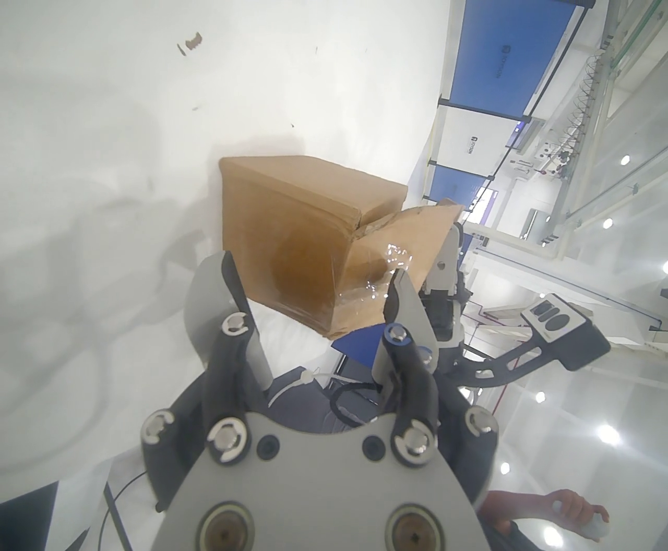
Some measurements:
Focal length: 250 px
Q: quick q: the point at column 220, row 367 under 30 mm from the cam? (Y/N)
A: N
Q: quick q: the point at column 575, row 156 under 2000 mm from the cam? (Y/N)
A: N
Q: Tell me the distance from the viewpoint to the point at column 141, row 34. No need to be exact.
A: 76 mm
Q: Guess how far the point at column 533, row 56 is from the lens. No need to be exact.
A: 2101 mm
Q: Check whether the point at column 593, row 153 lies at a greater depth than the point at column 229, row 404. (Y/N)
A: Y
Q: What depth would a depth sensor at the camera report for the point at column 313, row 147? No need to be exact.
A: 192 mm
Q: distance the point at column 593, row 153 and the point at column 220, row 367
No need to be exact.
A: 6581 mm
